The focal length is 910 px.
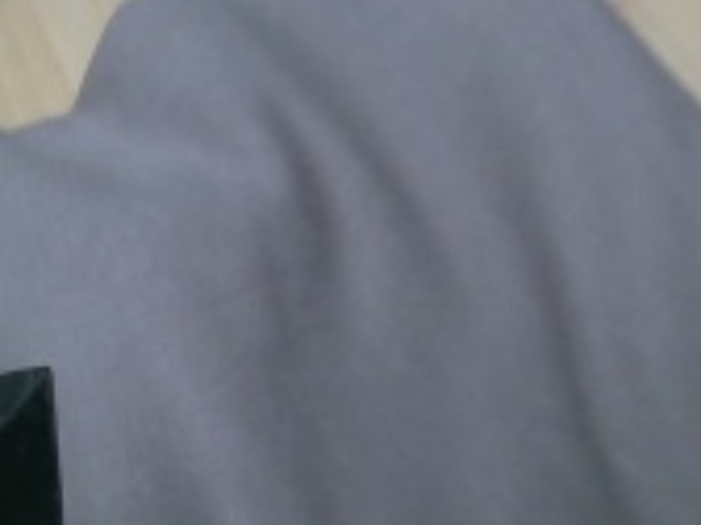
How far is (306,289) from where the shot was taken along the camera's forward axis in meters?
0.151

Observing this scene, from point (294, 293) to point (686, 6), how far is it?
135mm

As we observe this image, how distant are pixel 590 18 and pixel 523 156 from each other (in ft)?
0.129

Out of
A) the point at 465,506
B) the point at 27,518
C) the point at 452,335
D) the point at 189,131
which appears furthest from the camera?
the point at 189,131

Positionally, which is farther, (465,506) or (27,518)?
(465,506)

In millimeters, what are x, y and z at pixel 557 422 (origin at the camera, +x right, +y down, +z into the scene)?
(33, 26, 143)

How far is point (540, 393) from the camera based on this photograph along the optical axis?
14.6cm

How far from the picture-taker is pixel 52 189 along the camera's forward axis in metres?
0.162

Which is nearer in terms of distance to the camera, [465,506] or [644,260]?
[465,506]

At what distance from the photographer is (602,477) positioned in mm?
138

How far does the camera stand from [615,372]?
15.1cm

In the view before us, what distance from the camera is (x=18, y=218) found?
0.159 meters

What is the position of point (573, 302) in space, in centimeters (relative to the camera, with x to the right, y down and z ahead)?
(3.9, 0.7, 16.1)

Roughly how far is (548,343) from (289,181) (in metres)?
0.053

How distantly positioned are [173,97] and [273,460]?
0.280 feet

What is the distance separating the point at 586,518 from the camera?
0.431 feet

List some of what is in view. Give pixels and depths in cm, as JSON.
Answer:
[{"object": "cloth", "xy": [394, 389], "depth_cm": 14.3}]

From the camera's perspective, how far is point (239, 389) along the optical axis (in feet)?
0.444
